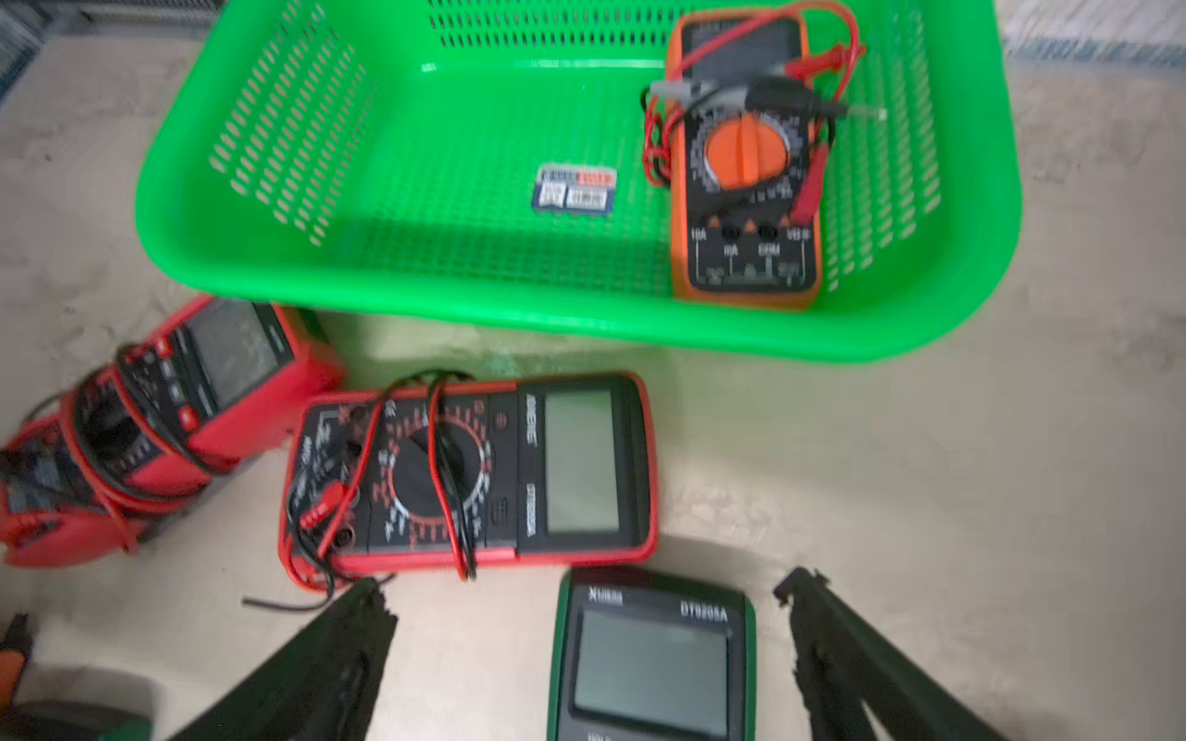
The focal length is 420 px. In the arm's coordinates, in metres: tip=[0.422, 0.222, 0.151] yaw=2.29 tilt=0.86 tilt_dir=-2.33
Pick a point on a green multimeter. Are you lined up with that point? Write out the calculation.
Green multimeter: at (652, 661)
Where the gripper would land if lowered vertically: (611, 577)
Offset right in the image ≈ 0.018 m
Offset up in the image ≈ -0.030 m
Image right, in the arm's axes = (cos(yaw), sin(yaw)) = (cos(2.29), sin(2.29)) = (-0.659, 0.752)
Image up, in the arm's axes = (-sin(yaw), cos(yaw)) = (-0.752, -0.659)
Move = offset right × image right + offset up × image up = 0.018 × (-0.659, 0.752) + (-0.030) × (-0.752, -0.659) = (0.011, 0.033) m
Target = tip + move = (0.422, 0.222) + (0.011, 0.033) = (0.433, 0.255) m
Distance to move = √(0.011² + 0.033²) = 0.035 m
Lined up (within 0.02 m)? 0.035 ≥ 0.02, so no
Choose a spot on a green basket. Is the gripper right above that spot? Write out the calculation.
Green basket: at (577, 326)
Where the gripper would land if lowered vertically: (611, 577)
Offset right in the image ≈ -0.007 m
Offset up in the image ≈ 0.083 m
Image right, in the arm's axes = (cos(yaw), sin(yaw)) = (cos(2.29), sin(2.29)) = (-0.659, 0.752)
Image up, in the arm's axes = (-sin(yaw), cos(yaw)) = (-0.752, -0.659)
Move = offset right × image right + offset up × image up = -0.007 × (-0.659, 0.752) + 0.083 × (-0.752, -0.659) = (-0.058, -0.060) m
Target = tip + move = (0.422, 0.222) + (-0.058, -0.060) = (0.364, 0.162) m
Distance to move = √((-0.058)² + (-0.060)²) = 0.083 m
Lined up (within 0.02 m)? 0.083 ≥ 0.02, so no
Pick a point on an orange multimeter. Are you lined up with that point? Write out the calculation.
Orange multimeter: at (743, 160)
Where the gripper would land if lowered vertically: (611, 577)
Offset right in the image ≈ 0.075 m
Offset up in the image ≈ 0.189 m
Image right, in the arm's axes = (cos(yaw), sin(yaw)) = (cos(2.29), sin(2.29)) = (-0.659, 0.752)
Image up, in the arm's axes = (-sin(yaw), cos(yaw)) = (-0.752, -0.659)
Move = offset right × image right + offset up × image up = 0.075 × (-0.659, 0.752) + 0.189 × (-0.752, -0.659) = (-0.192, -0.068) m
Target = tip + move = (0.422, 0.222) + (-0.192, -0.068) = (0.230, 0.154) m
Distance to move = √((-0.192)² + (-0.068)²) = 0.204 m
Lined up (within 0.02 m)? 0.204 ≥ 0.02, so no
